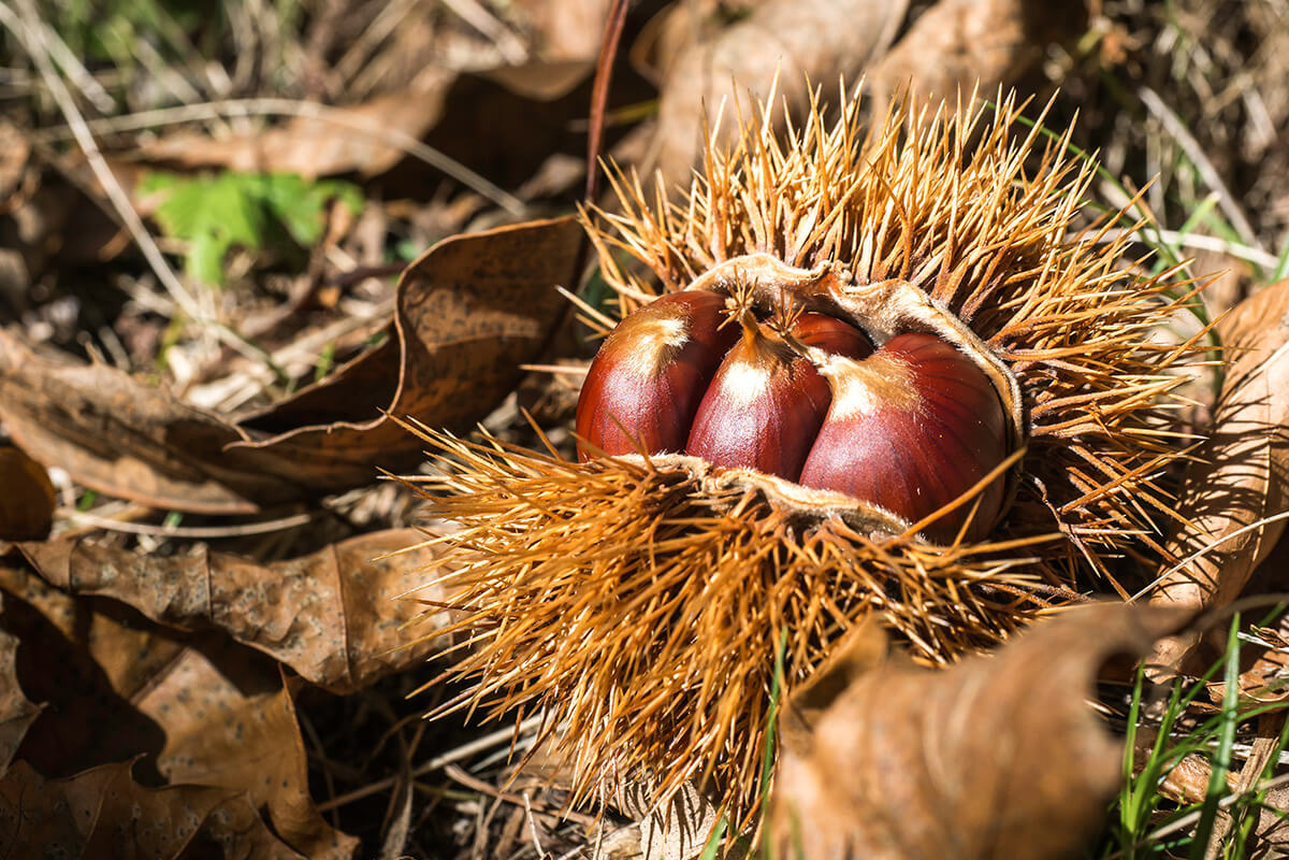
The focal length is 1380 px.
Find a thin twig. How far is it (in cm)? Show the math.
Location: (305, 114)
Opposite edges: (34, 133), (526, 206)
Size in the image = sqrt((526 - 34)^2 + (206 - 133)^2) = 497 px
Actual size ≈ 10.2 cm
Distance = focal length * actual size / size in the image = 1380 * 10.2 / 497 = 28.3 cm
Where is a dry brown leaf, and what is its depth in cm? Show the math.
Location: (270, 599)
Opposite edges: (26, 556), (417, 618)
Size in the image = sqrt((417 - 26)^2 + (618 - 556)^2) = 396 px
Actual size ≈ 5.3 cm
Distance = focal length * actual size / size in the image = 1380 * 5.3 / 396 = 18.5 cm
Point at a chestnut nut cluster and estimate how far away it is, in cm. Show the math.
Location: (801, 405)
Opposite edges: (597, 359), (1007, 452)
Size in the image = sqrt((1007 - 597)^2 + (452 - 359)^2) = 420 px
Actual size ≈ 4.7 cm
Distance = focal length * actual size / size in the image = 1380 * 4.7 / 420 = 15.4 cm
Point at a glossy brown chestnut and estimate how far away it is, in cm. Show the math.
Location: (911, 434)
Opposite edges: (824, 370), (1001, 497)
Size in the image = sqrt((1001 - 824)^2 + (497 - 370)^2) = 218 px
Actual size ≈ 2.4 cm
Distance = focal length * actual size / size in the image = 1380 * 2.4 / 218 = 15.2 cm
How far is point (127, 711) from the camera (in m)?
0.189
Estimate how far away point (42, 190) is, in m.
0.282
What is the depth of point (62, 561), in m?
0.187
